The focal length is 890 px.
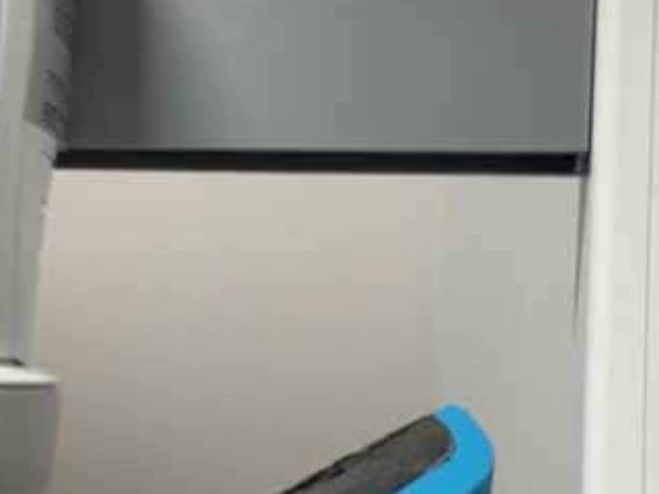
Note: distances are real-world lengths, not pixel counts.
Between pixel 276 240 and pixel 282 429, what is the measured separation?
0.185 m

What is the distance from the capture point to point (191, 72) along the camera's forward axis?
0.200 metres

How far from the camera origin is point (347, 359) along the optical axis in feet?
2.766

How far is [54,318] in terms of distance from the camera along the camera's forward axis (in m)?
0.901

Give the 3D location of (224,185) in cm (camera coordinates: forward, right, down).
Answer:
(85.5, -9.9, -5.8)

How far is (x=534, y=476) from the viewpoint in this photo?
1.004ft

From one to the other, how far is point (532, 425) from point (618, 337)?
15.5 cm

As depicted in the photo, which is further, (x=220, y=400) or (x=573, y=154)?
(x=220, y=400)

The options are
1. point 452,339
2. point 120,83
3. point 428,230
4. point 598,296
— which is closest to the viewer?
point 598,296

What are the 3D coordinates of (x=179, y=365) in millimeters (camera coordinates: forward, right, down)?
(879, -148, 118)

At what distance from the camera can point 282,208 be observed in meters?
0.846

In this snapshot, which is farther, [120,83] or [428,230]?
[428,230]

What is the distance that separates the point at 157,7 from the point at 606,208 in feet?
0.348

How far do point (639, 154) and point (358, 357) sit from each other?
26.80 inches

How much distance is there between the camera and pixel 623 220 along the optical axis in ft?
0.558

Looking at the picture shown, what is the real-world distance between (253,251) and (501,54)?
2.220ft

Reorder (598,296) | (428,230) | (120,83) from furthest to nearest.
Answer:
1. (428,230)
2. (120,83)
3. (598,296)

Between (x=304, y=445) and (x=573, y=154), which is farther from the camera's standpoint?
(x=304, y=445)

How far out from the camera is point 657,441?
0.160 metres

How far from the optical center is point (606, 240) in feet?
0.559

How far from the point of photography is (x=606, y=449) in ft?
0.528

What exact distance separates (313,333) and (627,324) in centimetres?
69.0

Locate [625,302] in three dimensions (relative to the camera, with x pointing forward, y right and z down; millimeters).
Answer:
(166, 55, 10)
